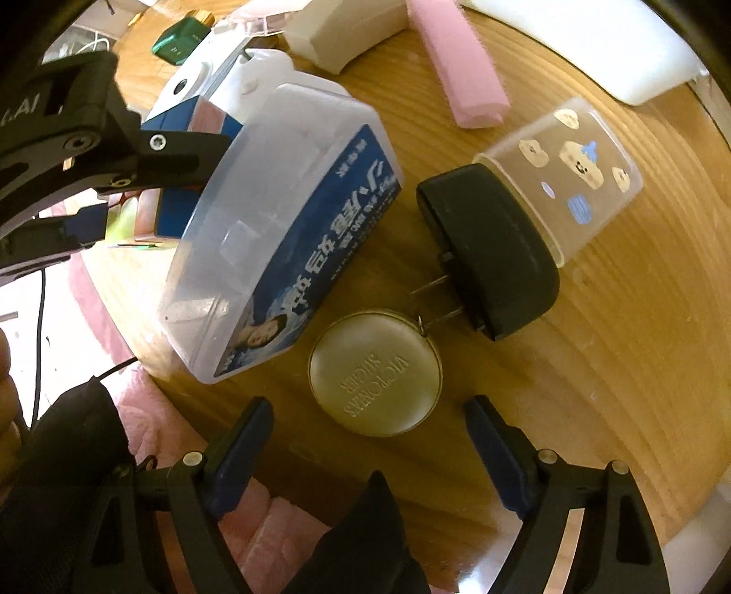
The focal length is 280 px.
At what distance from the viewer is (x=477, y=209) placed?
82 mm

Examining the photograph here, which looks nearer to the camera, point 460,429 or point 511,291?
point 511,291

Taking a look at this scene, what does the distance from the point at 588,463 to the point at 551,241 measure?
0.126 metres

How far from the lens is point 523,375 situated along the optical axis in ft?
0.356

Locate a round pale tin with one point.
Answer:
(375,375)

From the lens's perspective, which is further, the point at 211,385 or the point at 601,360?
the point at 211,385

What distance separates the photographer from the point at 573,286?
0.097 metres

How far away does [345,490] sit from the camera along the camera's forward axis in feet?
0.444

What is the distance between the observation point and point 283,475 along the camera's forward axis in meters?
0.141

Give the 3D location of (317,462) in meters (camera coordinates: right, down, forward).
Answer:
(-0.028, 0.074, 0.135)

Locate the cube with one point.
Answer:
[176,210]

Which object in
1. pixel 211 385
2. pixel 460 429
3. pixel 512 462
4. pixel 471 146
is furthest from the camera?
pixel 211 385

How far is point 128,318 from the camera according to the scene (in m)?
0.145

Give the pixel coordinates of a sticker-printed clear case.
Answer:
(571, 165)

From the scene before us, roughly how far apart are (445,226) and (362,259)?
0.126 feet

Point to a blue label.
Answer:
(323,235)

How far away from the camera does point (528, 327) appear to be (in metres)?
0.104

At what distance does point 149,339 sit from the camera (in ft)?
0.472

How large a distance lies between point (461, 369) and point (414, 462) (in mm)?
53

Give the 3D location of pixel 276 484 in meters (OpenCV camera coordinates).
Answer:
(-0.057, 0.097, 0.144)

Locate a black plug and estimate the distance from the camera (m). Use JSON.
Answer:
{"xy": [494, 256], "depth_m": 0.083}

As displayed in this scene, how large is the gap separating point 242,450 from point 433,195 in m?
0.107
